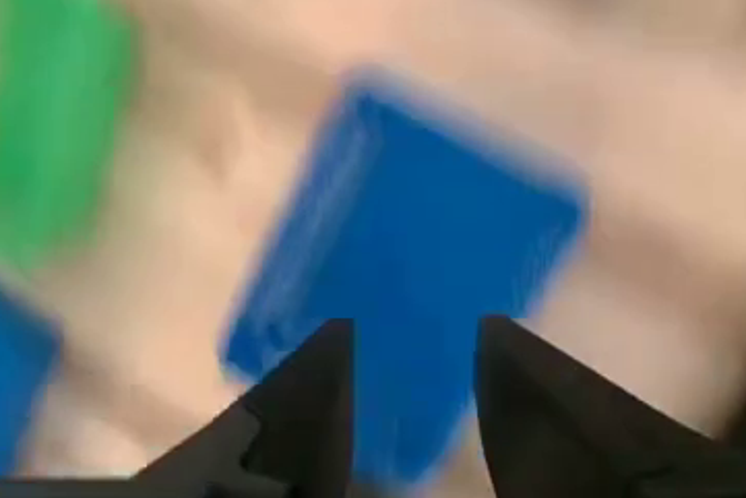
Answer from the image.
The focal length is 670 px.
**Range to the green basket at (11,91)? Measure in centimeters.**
I'd say 39.8 centimetres.

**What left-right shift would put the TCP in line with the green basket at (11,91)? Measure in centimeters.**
Looks like 21.3 centimetres to the left.

